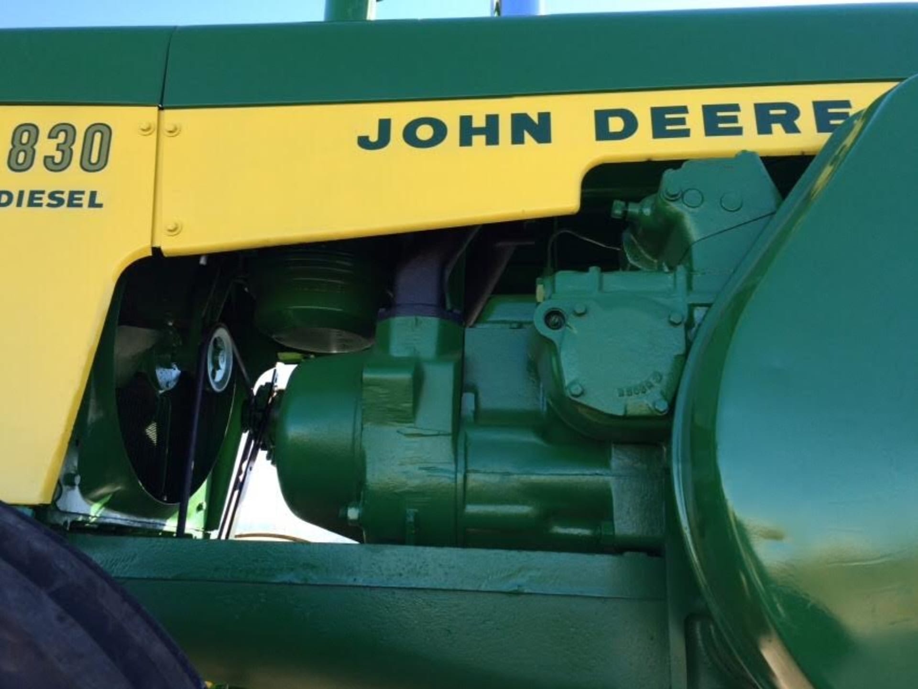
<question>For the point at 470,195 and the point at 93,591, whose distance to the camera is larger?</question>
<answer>The point at 470,195.</answer>
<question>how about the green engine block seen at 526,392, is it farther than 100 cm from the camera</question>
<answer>Yep.</answer>
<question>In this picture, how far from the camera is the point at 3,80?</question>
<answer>182 cm.</answer>
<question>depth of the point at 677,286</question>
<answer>168 cm.</answer>
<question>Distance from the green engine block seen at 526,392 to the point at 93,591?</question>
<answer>62 cm.</answer>
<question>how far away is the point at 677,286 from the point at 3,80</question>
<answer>90 cm.</answer>
